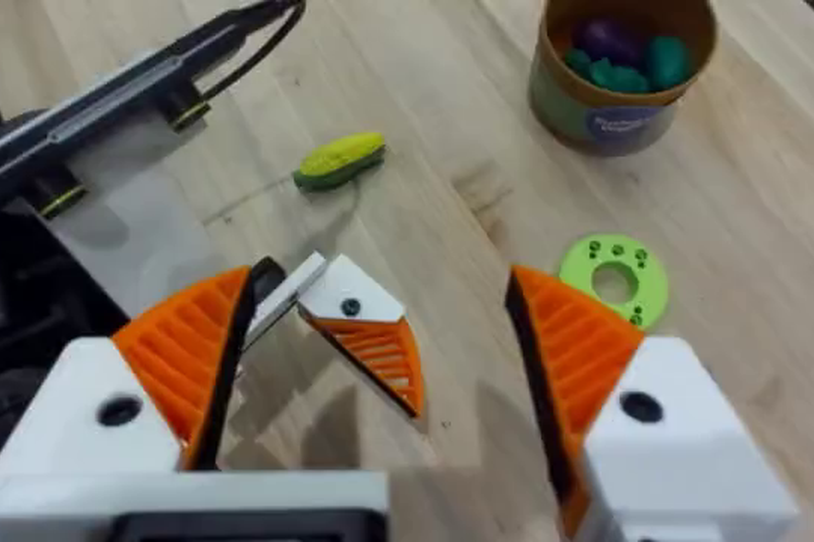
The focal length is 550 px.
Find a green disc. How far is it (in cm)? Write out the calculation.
Position in the image: (603, 250)
Edges: (575, 246), (666, 301)
Span in pixels = sqrt((666 - 575)**2 + (301 - 246)**2) = 106 px
Physical span ~ 8.4 cm
Distance = focal length * physical span / span in pixels = 550 * 8.4 / 106 = 43.6 cm
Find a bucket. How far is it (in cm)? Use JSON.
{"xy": [603, 121], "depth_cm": 46.0}
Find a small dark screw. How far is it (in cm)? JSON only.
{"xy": [351, 306], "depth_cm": 32.2}
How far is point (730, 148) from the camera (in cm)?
50.8
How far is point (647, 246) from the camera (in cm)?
48.4
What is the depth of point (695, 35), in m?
0.45
